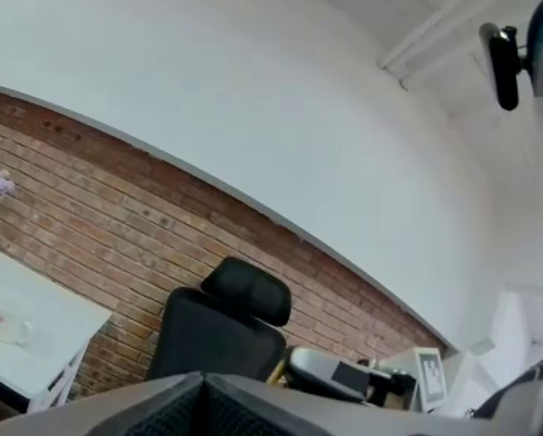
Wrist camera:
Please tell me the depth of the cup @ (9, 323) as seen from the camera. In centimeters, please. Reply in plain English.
Relative to the camera, the cup @ (9, 323) sits at a depth of 21.9 cm.
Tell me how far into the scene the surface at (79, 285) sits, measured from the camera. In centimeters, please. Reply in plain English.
From the viewpoint of this photo, the surface at (79, 285) is 68.1 cm away.
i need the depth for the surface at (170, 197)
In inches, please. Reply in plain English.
The camera is separated from the surface at (170, 197) by 36.1 in.
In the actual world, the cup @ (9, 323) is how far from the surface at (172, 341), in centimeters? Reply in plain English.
Taking depth into account, the cup @ (9, 323) and the surface at (172, 341) are 58.6 cm apart.
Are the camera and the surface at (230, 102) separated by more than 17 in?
yes
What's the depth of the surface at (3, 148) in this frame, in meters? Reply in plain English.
The z-distance from the camera to the surface at (3, 148) is 0.594 m.
